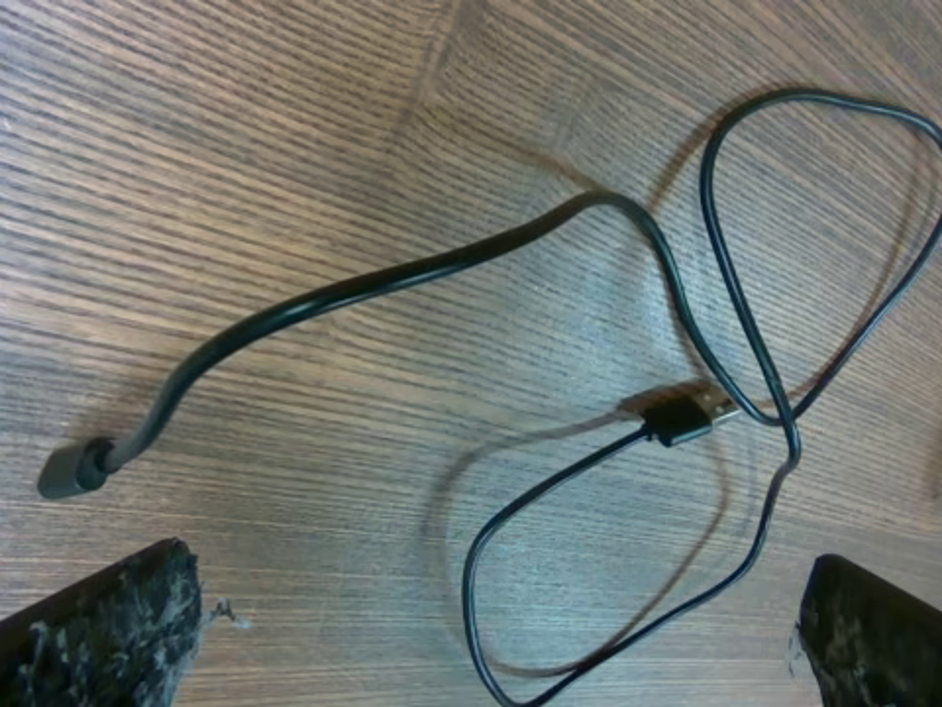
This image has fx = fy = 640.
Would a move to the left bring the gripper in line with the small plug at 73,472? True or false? True.
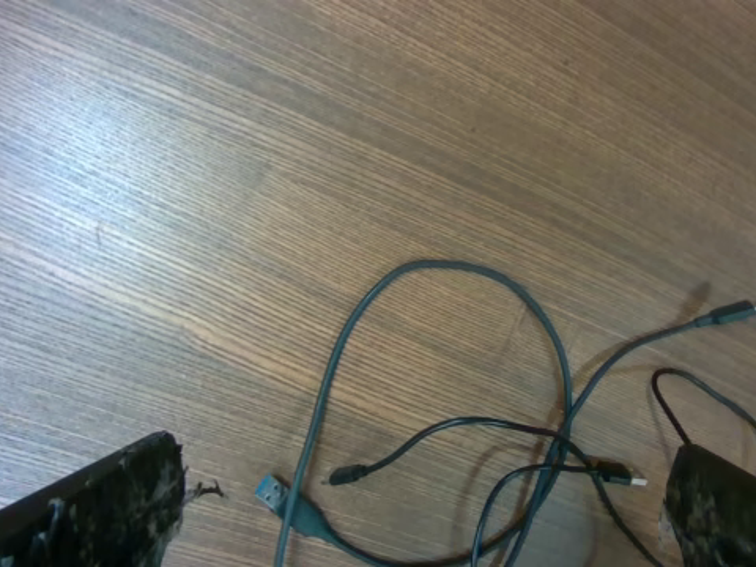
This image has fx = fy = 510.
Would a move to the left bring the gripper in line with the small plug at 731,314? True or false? False.
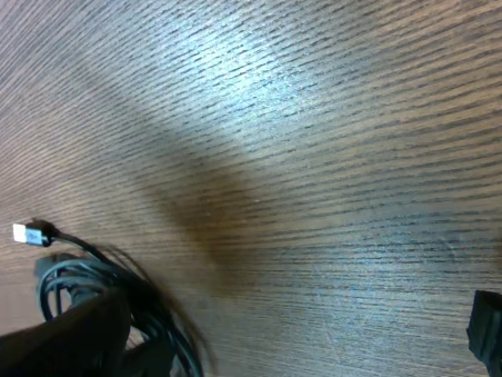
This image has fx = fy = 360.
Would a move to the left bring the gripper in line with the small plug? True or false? True.
